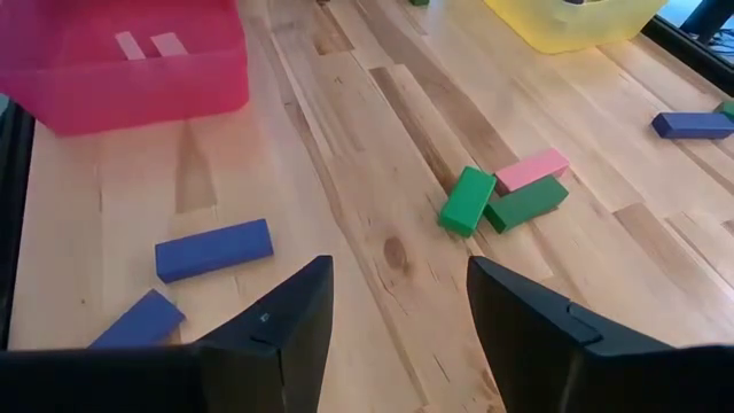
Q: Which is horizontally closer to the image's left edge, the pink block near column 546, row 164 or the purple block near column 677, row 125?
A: the pink block
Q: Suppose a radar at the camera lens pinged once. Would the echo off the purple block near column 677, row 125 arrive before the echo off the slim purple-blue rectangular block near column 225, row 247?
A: no
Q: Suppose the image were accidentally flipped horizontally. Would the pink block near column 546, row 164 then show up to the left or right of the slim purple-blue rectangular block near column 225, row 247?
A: left
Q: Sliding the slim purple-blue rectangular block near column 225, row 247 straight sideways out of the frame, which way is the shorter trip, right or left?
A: left
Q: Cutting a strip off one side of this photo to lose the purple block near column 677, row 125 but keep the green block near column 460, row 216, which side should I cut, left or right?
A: right
